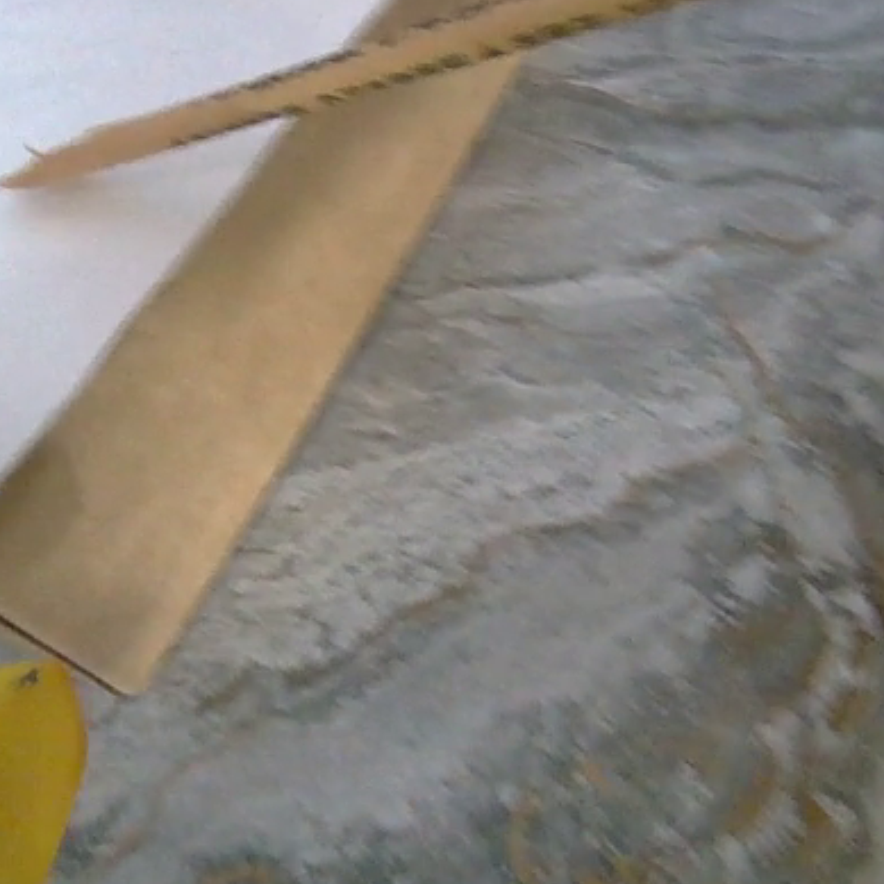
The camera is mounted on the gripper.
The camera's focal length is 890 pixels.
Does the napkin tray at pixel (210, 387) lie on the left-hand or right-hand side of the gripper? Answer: Left.
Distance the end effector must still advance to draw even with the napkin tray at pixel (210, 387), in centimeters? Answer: 5.2 cm.
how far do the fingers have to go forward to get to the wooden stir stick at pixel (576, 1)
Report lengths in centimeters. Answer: 3.4 cm.
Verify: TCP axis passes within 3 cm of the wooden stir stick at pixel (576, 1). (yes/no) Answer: No.
